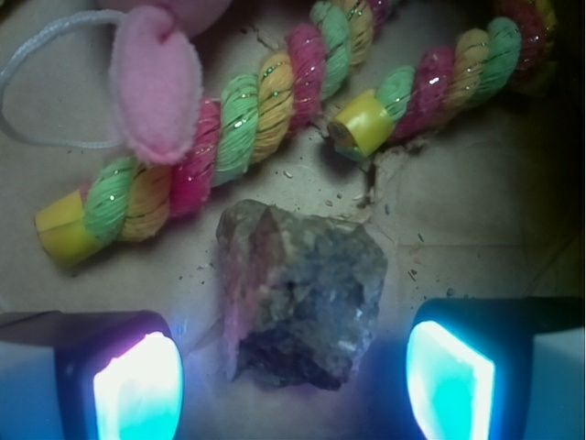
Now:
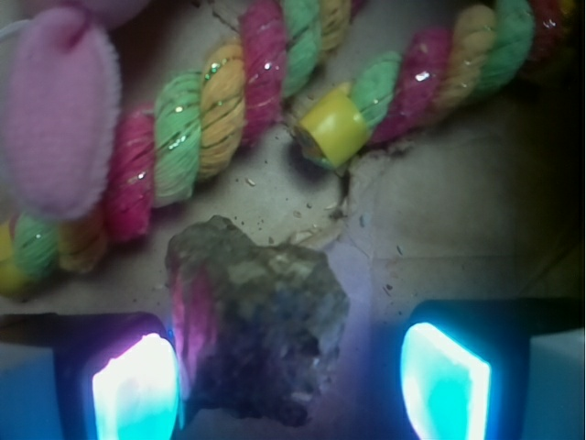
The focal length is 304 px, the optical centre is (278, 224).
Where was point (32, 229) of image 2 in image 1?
[107, 192]
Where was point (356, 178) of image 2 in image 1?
[381, 169]
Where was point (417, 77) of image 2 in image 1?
[429, 81]
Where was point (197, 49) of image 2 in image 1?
[244, 65]
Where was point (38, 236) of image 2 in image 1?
[112, 198]
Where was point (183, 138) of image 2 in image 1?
[245, 120]
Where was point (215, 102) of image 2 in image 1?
[272, 92]
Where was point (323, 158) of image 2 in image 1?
[355, 146]
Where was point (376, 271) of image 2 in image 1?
[401, 256]
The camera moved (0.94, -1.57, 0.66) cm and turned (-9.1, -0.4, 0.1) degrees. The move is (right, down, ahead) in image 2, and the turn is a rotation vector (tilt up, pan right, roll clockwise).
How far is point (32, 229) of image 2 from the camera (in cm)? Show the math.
In image 1: (107, 192)
Lens distortion: too large to triangulate
Depth ≈ 4.8 cm
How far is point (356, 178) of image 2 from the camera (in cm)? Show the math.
In image 1: (381, 169)
Lens distortion: small
Without the rotation = (381, 169) rotated by (9.1, 0.4, -0.1) degrees = (388, 117)
Disparity in y = 117 - 178 = -61 px
Pixels from centre = 117 - 224 = -107 px
Depth = (focal length × move down - pixels from centre × move ahead) / disparity = (304 × (-1.57) - (-107) × 0.66) / (-61) = (-477.28 - (-70.62)) / (-61) = -406.66 / (-61) = 6.7 cm
